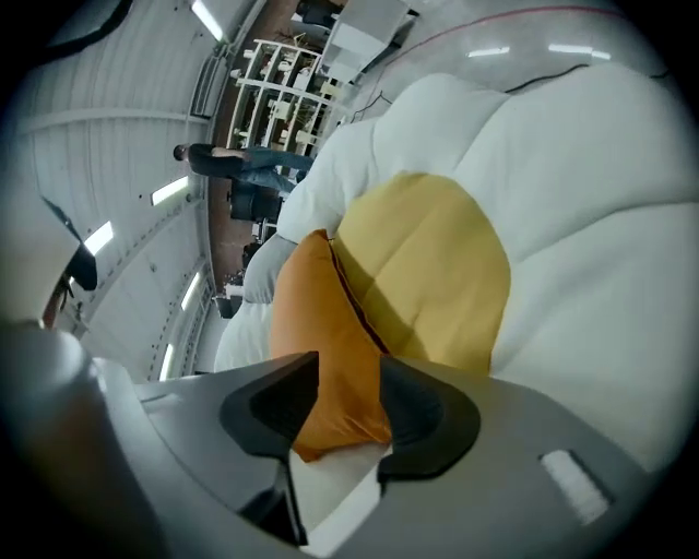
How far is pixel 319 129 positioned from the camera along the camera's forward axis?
2832mm

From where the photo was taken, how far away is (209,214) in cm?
367.1

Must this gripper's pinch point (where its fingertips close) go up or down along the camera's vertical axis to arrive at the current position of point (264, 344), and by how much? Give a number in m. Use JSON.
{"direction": "down", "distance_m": 0.121}

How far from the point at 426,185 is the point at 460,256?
0.090m

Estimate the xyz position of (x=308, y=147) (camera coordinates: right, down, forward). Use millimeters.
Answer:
(-974, -2900, 3244)

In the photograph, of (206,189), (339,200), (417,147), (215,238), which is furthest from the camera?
(215,238)

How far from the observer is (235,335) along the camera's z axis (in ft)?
1.234

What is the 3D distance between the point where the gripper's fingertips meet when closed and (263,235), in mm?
4730

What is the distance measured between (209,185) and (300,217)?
16.486 feet

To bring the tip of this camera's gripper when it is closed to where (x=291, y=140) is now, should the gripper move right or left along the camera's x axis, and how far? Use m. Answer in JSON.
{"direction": "left", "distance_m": 1.377}

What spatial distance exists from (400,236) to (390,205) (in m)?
0.045

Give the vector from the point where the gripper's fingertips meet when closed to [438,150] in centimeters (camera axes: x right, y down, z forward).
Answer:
(10.9, -19.5, 4.5)

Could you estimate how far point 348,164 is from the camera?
26.4cm

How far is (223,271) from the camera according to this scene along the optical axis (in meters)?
4.885

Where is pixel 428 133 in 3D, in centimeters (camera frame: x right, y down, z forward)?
(9.5, -16.9, 15.4)

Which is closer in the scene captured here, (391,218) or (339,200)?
(391,218)

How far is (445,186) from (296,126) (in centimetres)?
452.9

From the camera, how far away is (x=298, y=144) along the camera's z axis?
127.68 inches

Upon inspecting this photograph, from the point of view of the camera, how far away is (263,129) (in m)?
2.741

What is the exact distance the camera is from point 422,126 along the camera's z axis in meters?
0.157

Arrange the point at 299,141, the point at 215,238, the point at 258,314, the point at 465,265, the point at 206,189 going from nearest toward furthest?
the point at 465,265 → the point at 258,314 → the point at 299,141 → the point at 206,189 → the point at 215,238

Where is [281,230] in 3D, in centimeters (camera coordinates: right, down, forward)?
(-21.8, -13.1, 49.0)

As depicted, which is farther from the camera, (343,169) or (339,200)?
(339,200)

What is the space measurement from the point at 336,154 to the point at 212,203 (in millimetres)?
5214

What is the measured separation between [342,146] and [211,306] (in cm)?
664.5

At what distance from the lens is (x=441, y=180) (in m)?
0.153

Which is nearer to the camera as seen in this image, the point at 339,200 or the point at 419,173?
the point at 419,173
